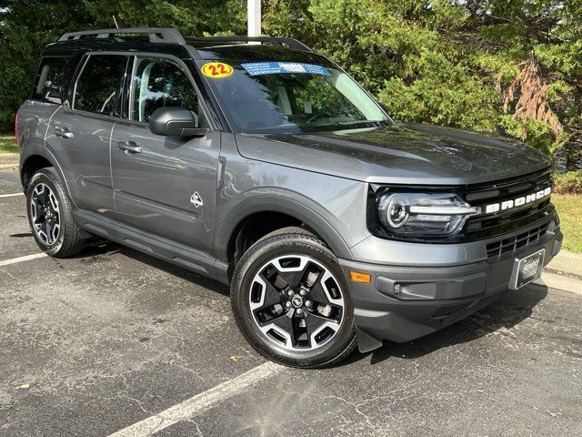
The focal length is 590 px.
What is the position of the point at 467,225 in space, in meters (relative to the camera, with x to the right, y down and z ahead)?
(0.90, 0.03, 3.01)

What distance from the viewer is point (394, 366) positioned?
3.47m

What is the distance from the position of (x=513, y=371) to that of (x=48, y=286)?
3.52 m

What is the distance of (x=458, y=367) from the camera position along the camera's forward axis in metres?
3.45

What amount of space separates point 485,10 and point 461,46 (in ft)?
2.85

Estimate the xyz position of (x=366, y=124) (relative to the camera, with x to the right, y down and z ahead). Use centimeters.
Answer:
(54, -68, 428)

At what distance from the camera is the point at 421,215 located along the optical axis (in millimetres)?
2971

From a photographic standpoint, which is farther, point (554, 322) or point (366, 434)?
point (554, 322)

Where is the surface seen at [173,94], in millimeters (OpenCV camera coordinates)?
(-824, -868, 4137)

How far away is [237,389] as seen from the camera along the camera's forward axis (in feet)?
10.5

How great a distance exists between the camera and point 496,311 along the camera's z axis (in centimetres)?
425

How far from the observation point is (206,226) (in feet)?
12.4

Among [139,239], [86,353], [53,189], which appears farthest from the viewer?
[53,189]

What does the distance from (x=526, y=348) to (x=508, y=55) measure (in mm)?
4360

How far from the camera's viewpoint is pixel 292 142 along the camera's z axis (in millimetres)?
3473

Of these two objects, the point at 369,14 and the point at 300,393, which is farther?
the point at 369,14

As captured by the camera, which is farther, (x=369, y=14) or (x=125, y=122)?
(x=369, y=14)

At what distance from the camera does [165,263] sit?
5.31 metres

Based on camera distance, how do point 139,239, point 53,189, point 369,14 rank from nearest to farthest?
point 139,239 < point 53,189 < point 369,14

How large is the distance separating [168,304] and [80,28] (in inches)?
497

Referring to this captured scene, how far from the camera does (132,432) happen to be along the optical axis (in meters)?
2.81

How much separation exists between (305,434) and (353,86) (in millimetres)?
2905

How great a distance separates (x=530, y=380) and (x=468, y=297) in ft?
2.43
